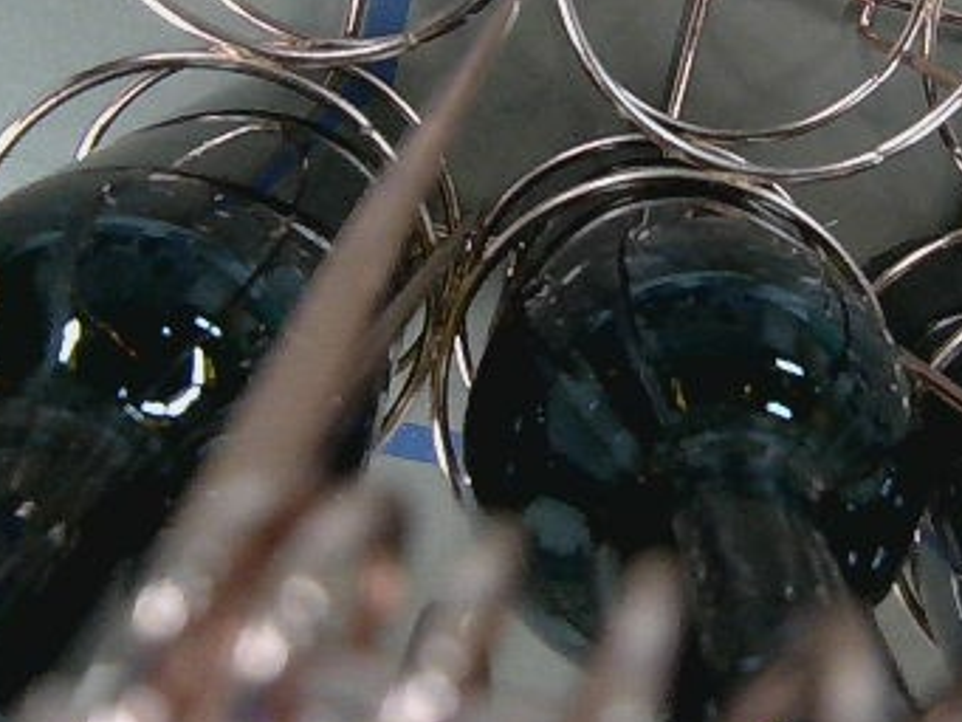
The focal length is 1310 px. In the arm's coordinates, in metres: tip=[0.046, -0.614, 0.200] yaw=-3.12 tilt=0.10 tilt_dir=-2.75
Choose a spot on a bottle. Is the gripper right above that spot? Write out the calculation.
Bottle: at (66, 351)
Going straight down, the gripper lands at: (639, 334)
Gap right in the picture ≈ -0.086 m
Gap up in the picture ≈ 0.036 m
Picture right, in the arm's axes = (cos(yaw), sin(yaw)) = (cos(-3.12), sin(-3.12)) = (-1.000, -0.022)
Picture up, in the arm's axes = (-sin(yaw), cos(yaw)) = (0.022, -1.000)
Move = gap right × picture right + gap up × picture up = -0.086 × (-1.000, -0.022) + 0.036 × (0.022, -1.000) = (0.087, -0.034) m
Goal = tip + move = (0.046, -0.614) + (0.087, -0.034) = (0.133, -0.648) m
Distance to move = √(0.087² + (-0.034)²) = 0.093 m
Lined up (within 0.02 m)? 0.093 ≥ 0.02, so no
